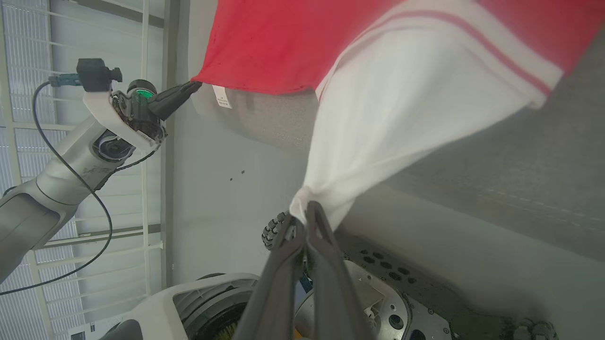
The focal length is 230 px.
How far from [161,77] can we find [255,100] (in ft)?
5.431

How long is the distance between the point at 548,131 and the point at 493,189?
1.60 inches

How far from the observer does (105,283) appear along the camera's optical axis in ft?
6.042

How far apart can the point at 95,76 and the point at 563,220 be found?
43.7cm

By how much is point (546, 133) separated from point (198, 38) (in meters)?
0.547

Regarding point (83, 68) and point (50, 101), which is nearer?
point (83, 68)

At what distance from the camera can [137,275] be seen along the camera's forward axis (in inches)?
76.65

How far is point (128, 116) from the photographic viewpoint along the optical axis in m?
0.308

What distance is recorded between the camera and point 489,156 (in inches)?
5.17

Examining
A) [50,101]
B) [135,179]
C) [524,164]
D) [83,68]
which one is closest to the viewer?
[524,164]

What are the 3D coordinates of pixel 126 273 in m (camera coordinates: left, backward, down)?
(1.463, -1.899, 0.874)

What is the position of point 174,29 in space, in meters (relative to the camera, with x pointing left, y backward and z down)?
(0.827, -1.489, -0.910)

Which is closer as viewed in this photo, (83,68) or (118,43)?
(83,68)

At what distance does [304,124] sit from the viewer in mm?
247

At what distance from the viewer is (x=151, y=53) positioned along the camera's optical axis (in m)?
1.508

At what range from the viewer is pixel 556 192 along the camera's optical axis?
0.358 feet

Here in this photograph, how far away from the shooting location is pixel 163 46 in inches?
59.98

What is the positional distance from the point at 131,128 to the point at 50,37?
64.66 inches

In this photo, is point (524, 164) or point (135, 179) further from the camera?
point (135, 179)

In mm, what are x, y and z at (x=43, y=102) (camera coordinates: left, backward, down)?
(1503, -1282, -387)

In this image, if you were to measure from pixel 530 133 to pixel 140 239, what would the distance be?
2.312 metres

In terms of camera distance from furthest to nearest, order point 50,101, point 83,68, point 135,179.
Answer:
point 135,179, point 50,101, point 83,68

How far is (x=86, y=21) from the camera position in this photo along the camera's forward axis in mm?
1280
